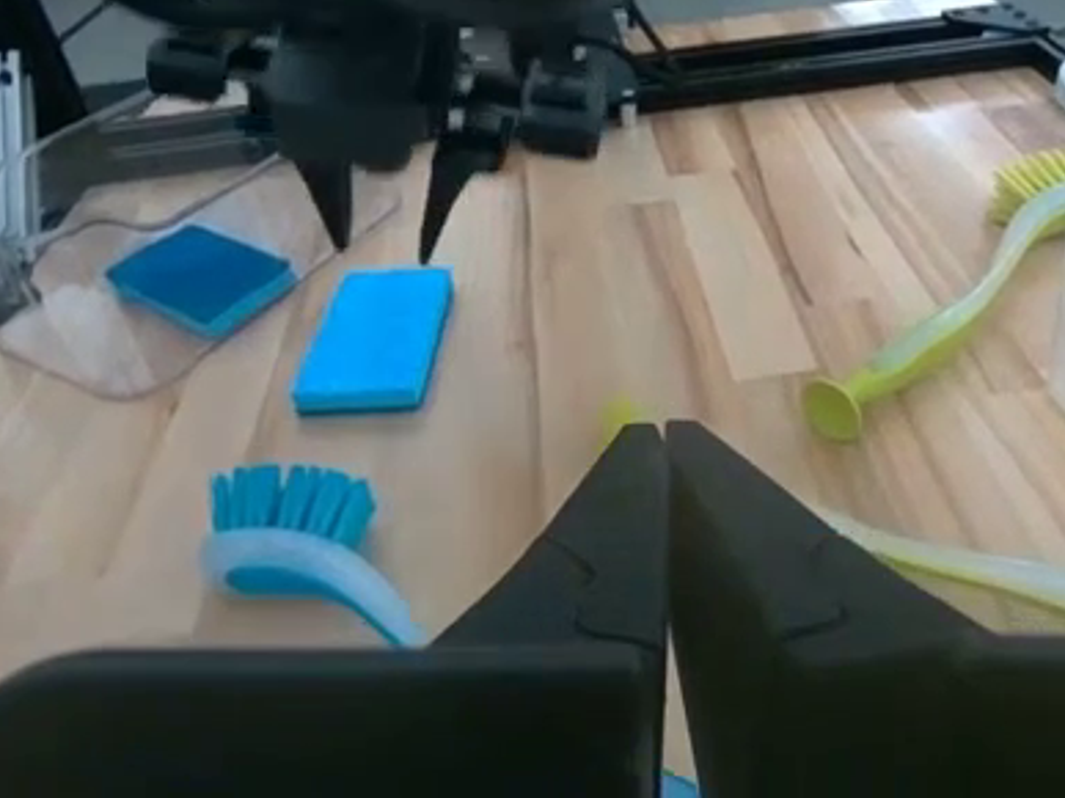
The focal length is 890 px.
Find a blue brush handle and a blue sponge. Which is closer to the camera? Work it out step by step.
Blue brush handle: pixel (265, 562), depth ≈ 33.4 cm
Blue sponge: pixel (375, 348), depth ≈ 45.0 cm
Compare the depths: 33.4 < 45.0
Answer: blue brush handle
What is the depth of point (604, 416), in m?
0.405
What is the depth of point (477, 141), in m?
0.361
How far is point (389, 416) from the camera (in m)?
0.429
